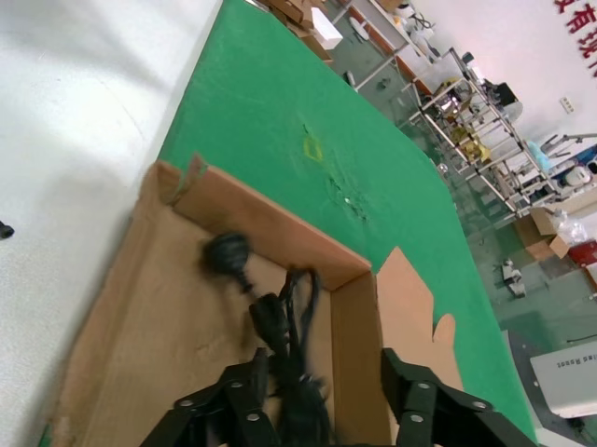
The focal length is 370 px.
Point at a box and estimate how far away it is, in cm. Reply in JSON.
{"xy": [535, 230], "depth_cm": 472.2}
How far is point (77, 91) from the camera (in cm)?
28.1
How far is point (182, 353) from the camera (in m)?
0.23
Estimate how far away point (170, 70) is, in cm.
37.3
